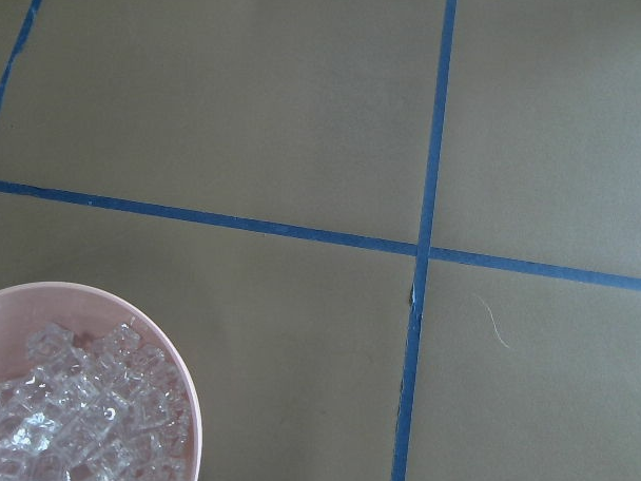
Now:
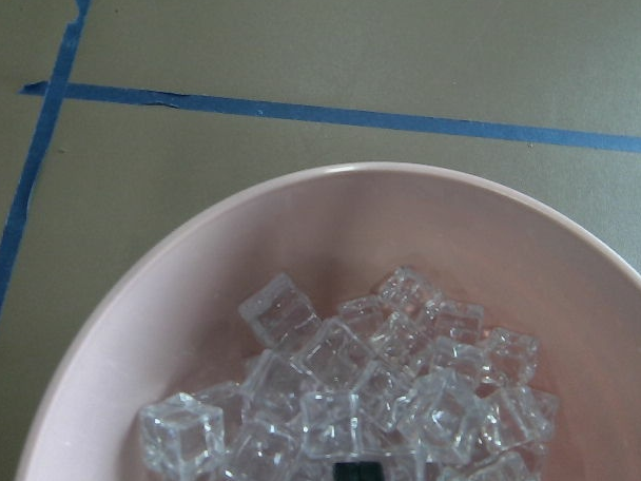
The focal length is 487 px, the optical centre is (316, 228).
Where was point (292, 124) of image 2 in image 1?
[108, 212]
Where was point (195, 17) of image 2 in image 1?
[60, 131]
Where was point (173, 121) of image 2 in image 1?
[34, 207]
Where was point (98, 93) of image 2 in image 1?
out of view
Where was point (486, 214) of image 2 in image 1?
[126, 308]
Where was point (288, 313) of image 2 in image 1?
[54, 343]
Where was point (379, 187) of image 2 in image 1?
[69, 290]
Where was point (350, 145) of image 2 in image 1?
[143, 228]
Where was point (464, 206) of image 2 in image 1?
[115, 303]
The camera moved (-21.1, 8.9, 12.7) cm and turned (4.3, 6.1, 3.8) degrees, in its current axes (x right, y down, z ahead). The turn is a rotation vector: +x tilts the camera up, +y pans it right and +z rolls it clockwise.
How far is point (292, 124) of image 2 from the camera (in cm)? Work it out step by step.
Same point in image 1: (108, 212)
Lens distortion: small
Corrected for the turn = (108, 212) rotated by (-4.3, -6.1, -3.8) degrees = (44, 265)
Disparity in x = 44 - 292 = -248 px
Pixels from centre = 44 - 316 = -272 px
Depth = (focal length * move right - pixels from centre * move ahead) / disparity = (487 * (-21.1) - (-272) * 12.7) / (-248) = (-10275.7 - (-3454.4)) / (-248) = -6821.3 / (-248) = 27.5 cm
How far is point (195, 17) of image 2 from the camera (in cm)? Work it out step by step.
Same point in image 1: (60, 131)
Lens distortion: small
Corrected for the turn = (60, 131) rotated by (-4.3, -6.1, -3.8) degrees = (-12, 183)
Disparity in x = -12 - 195 = -207 px
Pixels from centre = -12 - 316 = -328 px
Depth = (focal length * move right - pixels from centre * move ahead) / disparity = (487 * (-21.1) - (-328) * 12.7) / (-207) = (-10275.7 - (-4165.6)) / (-207) = -6110.1 / (-207) = 29.5 cm
